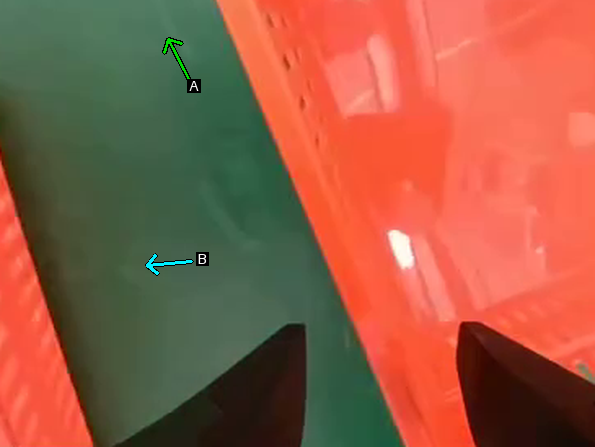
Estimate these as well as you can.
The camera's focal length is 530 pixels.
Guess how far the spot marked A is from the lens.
0.120 m

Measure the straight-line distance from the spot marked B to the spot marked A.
0.053 m

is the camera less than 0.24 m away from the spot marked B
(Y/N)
Y

